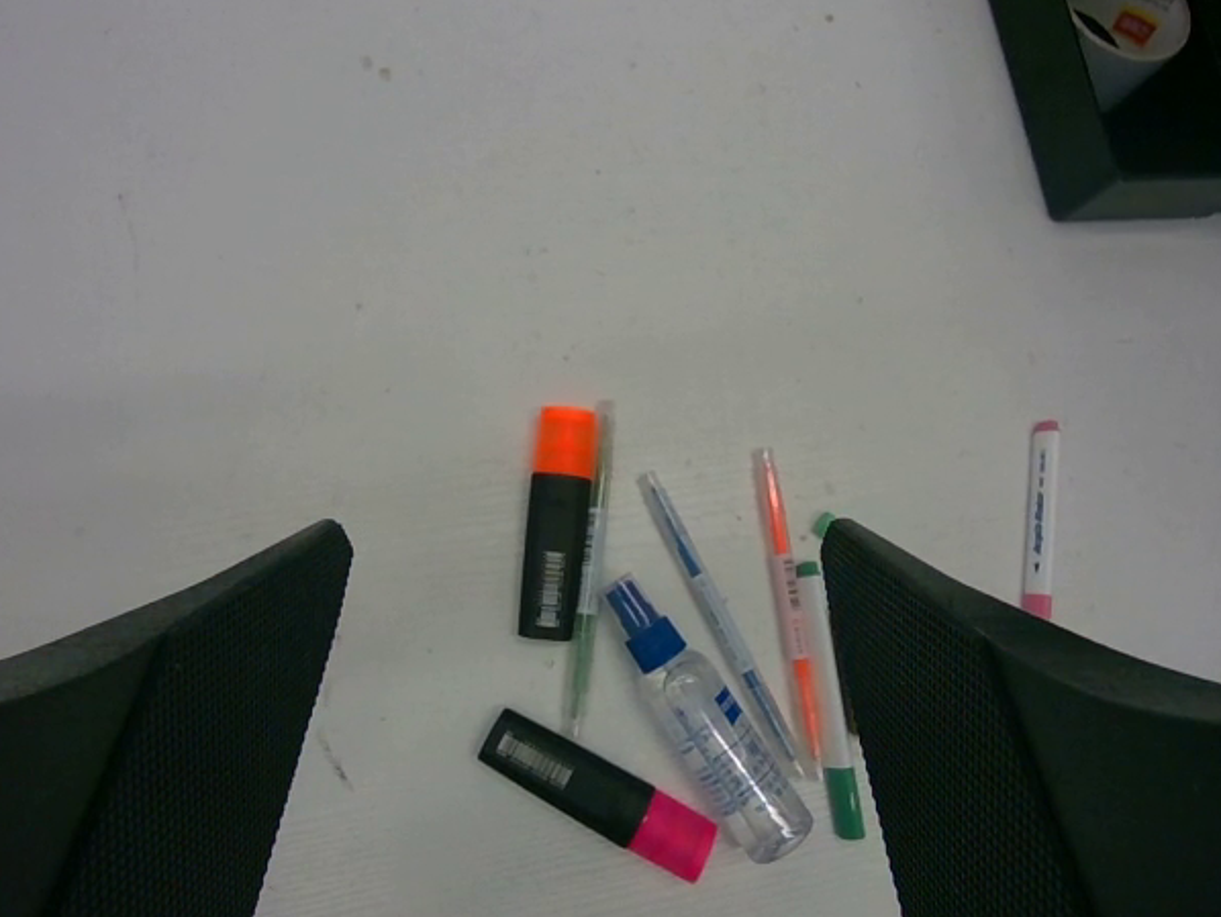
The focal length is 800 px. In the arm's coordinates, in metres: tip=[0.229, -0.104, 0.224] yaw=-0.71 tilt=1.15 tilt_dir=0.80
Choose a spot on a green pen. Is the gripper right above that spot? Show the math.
Green pen: pixel (587, 617)
Going straight down, the gripper lands at: (527, 643)
Gap right in the image ~ 0.025 m
Gap up in the image ~ 0.011 m
Image right, in the arm's axes = (cos(yaw), sin(yaw)) = (cos(-0.71), sin(-0.71)) = (0.758, -0.652)
Image up, in the arm's axes = (-sin(yaw), cos(yaw)) = (0.652, 0.758)
Move = gap right * image right + gap up * image up = 0.025 * (0.758, -0.652) + 0.011 * (0.652, 0.758) = (0.026, -0.008) m
Goal = tip + move = (0.229, -0.104) + (0.026, -0.008) = (0.255, -0.112) m
Distance to move = sqrt(0.026**2 + (-0.008)**2) = 0.027 m
Lined up (within 0.02 m)? 0.027 >= 0.02, so no
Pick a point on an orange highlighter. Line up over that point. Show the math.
Orange highlighter: pixel (795, 623)
Going straight down, the gripper lands at: (527, 643)
Gap right in the image ~ 0.121 m
Gap up in the image ~ 0.009 m
Image right, in the arm's axes = (cos(yaw), sin(yaw)) = (cos(-0.71), sin(-0.71)) = (0.758, -0.652)
Image up, in the arm's axes = (-sin(yaw), cos(yaw)) = (0.652, 0.758)
Move = gap right * image right + gap up * image up = 0.121 * (0.758, -0.652) + 0.009 * (0.652, 0.758) = (0.098, -0.072) m
Goal = tip + move = (0.229, -0.104) + (0.098, -0.072) = (0.327, -0.176) m
Distance to move = sqrt(0.098**2 + (-0.072)**2) = 0.122 m
Lined up before the move (within 0.02 m)? 0.122 >= 0.02, so no
